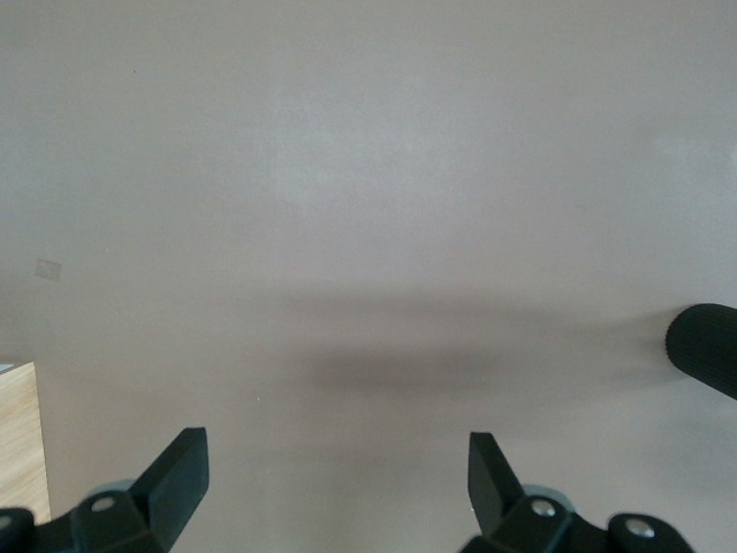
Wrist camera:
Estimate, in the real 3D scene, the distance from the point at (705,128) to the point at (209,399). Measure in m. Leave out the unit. 0.690
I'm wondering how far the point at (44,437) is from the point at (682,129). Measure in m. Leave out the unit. 0.883
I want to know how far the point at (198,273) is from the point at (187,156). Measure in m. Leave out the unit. 0.141
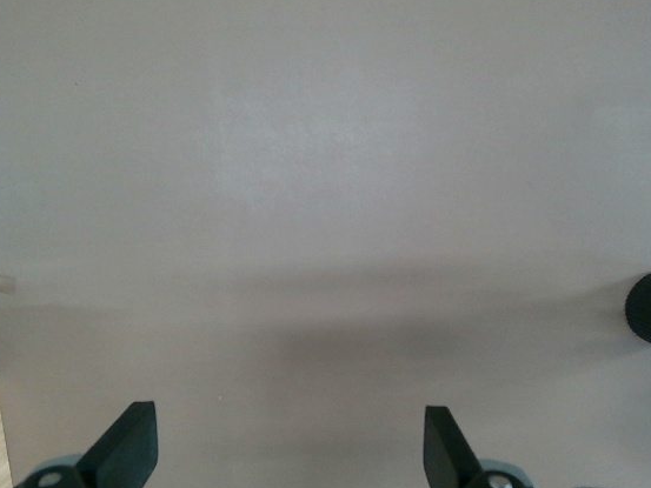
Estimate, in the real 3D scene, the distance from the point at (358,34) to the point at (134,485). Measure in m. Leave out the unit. 0.517
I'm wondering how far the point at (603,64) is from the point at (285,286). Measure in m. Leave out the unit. 0.460
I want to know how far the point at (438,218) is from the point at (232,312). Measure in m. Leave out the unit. 0.277
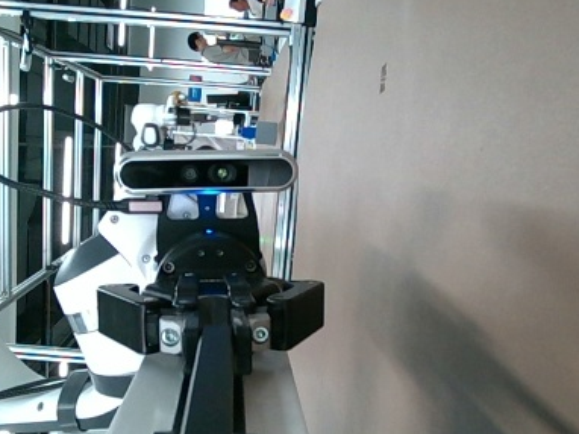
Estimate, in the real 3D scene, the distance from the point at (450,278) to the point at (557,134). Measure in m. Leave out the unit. 0.140
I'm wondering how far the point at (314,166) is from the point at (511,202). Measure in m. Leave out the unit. 0.792
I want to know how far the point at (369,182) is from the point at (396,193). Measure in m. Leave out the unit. 0.115
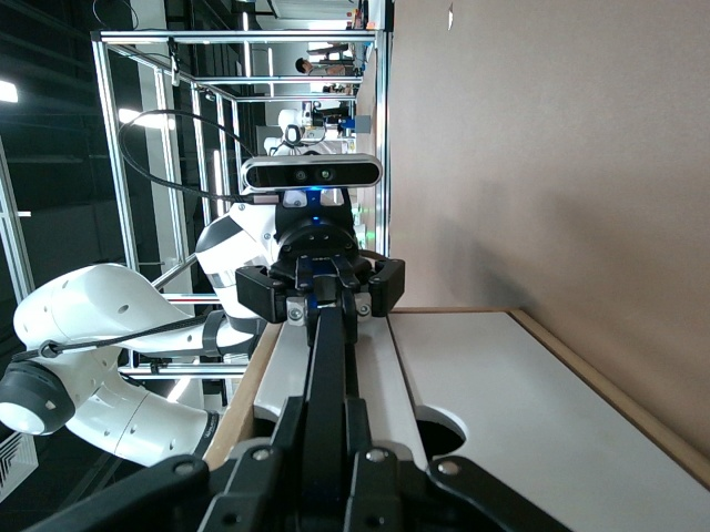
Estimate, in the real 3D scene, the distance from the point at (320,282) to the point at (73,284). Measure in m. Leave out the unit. 0.409
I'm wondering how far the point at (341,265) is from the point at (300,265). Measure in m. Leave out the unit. 0.029
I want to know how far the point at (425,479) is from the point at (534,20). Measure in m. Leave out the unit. 0.344
